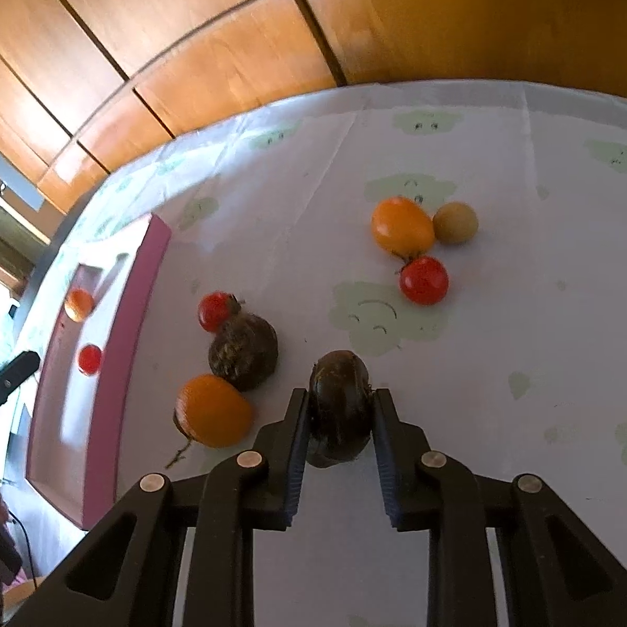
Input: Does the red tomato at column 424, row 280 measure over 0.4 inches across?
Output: Yes
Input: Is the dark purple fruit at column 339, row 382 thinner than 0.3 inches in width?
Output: No
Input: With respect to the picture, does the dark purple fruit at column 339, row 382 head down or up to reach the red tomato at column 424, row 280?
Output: up
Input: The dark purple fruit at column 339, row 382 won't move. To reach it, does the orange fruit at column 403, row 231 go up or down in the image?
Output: down
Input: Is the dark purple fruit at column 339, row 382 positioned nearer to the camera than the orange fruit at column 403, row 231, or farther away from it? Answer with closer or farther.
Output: closer
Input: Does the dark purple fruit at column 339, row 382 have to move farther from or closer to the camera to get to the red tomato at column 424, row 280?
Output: farther
